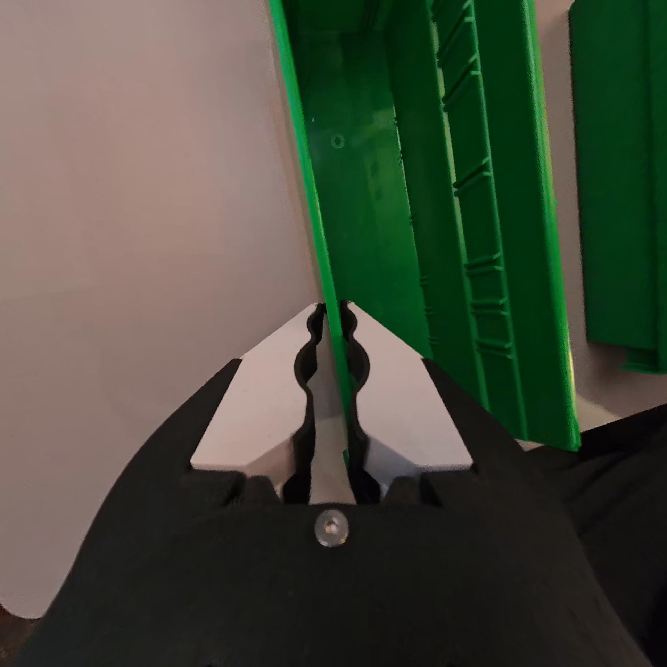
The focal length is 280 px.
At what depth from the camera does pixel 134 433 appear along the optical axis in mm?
192

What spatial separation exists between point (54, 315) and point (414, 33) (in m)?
0.28

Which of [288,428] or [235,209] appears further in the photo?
[235,209]

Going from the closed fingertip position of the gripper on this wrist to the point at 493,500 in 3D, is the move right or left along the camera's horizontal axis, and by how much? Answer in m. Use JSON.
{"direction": "right", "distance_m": 0.032}

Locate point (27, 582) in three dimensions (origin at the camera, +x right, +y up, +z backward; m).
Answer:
(-0.205, -0.167, -0.188)

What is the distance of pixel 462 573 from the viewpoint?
0.144 feet

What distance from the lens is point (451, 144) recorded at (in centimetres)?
15.7

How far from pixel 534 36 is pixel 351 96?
10.8cm

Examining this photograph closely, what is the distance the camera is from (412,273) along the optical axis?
0.670 ft

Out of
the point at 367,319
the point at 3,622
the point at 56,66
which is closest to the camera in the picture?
the point at 367,319

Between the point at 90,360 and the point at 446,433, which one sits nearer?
the point at 446,433

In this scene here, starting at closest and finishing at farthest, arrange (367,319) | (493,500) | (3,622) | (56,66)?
(493,500) → (367,319) → (56,66) → (3,622)

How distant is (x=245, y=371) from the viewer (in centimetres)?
9.0

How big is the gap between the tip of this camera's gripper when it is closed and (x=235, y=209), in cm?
10.6

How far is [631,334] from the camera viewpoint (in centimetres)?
20.5

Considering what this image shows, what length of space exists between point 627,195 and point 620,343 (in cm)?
10.6

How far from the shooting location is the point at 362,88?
18.7cm

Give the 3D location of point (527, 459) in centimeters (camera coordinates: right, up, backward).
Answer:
(4.4, -2.9, -6.4)

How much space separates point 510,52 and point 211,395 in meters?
0.18

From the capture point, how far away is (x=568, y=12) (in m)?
0.22

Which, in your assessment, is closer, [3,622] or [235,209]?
[235,209]

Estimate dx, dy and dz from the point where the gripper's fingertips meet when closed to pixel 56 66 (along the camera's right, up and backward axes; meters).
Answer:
(-0.169, 0.148, -0.020)

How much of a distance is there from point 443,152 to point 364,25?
107mm

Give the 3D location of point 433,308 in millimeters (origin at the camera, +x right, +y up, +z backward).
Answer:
(71, 18, -199)

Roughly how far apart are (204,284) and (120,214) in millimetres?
67

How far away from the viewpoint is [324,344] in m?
0.21

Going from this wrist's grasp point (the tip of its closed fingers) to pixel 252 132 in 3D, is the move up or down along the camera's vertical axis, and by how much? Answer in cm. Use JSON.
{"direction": "up", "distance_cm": 12.2}
